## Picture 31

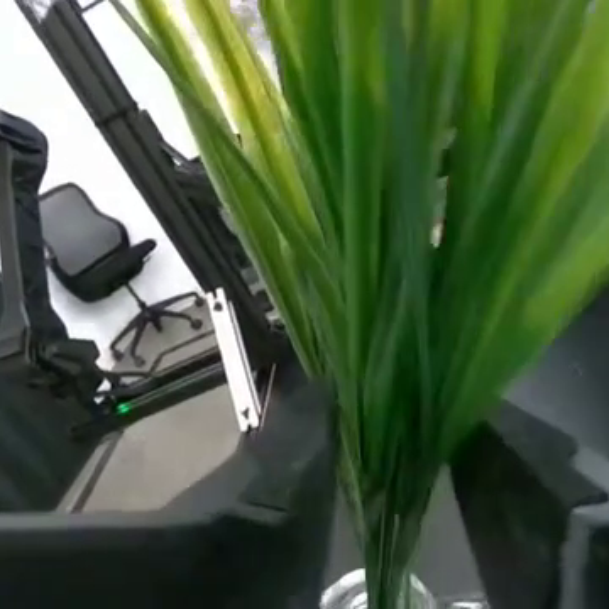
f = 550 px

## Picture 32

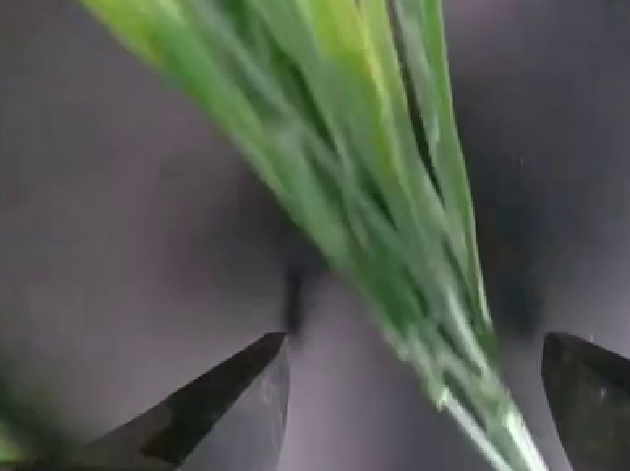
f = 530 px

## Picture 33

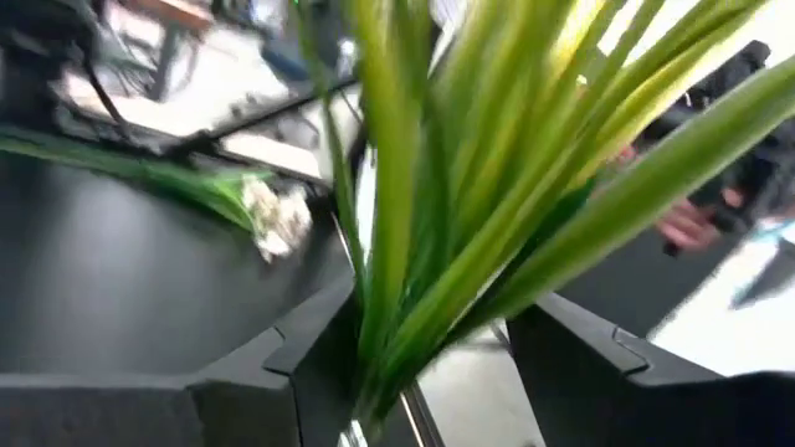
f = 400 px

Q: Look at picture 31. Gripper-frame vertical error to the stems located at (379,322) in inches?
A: 0.9 in up
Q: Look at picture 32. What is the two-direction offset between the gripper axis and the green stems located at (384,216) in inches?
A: 0.4 in to the left, 1.2 in up
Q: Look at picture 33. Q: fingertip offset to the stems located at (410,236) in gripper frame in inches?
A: 0.3 in to the left, 1.0 in up, 0.9 in back
